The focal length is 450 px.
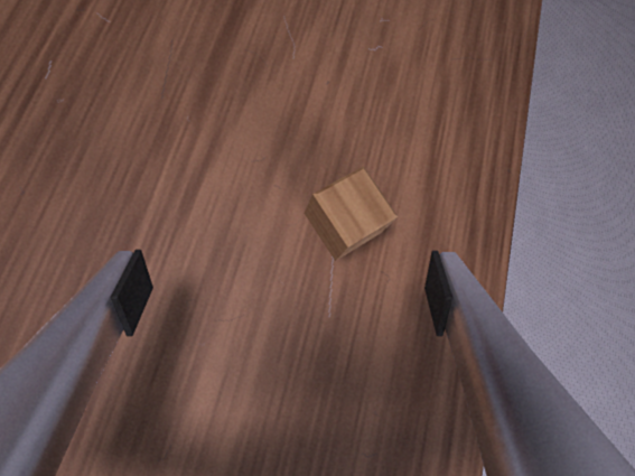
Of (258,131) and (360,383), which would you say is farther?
(258,131)

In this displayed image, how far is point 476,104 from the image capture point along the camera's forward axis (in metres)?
0.233

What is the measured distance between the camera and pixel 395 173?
21.3 cm

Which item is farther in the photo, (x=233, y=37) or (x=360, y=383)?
(x=233, y=37)

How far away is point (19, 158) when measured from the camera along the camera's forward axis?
18.4cm

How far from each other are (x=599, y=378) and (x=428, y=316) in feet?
3.793

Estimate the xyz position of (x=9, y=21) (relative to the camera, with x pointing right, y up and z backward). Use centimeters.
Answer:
(-13.1, 9.2, -19.9)

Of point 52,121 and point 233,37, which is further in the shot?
point 233,37

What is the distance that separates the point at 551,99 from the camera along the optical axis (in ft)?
4.329

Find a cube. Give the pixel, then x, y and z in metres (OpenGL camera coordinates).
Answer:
(349, 213), at (0.013, 0.010, -0.175)

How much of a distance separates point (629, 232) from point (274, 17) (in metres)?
1.353

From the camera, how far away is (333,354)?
184 millimetres

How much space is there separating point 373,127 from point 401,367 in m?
0.112

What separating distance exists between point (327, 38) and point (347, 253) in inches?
4.35

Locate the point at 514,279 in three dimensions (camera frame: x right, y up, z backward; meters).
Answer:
(0.501, -0.105, -1.130)

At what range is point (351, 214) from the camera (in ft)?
0.576

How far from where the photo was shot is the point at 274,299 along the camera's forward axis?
0.186 m

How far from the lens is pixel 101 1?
210 millimetres
